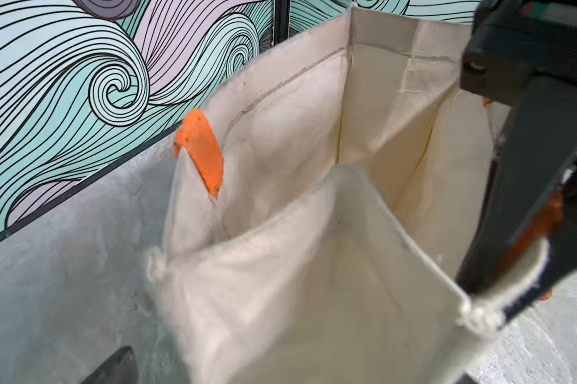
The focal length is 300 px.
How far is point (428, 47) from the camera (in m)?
0.26
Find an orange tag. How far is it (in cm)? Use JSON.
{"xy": [194, 135], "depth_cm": 14.9}
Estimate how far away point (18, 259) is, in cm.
35.2
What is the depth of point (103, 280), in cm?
33.7
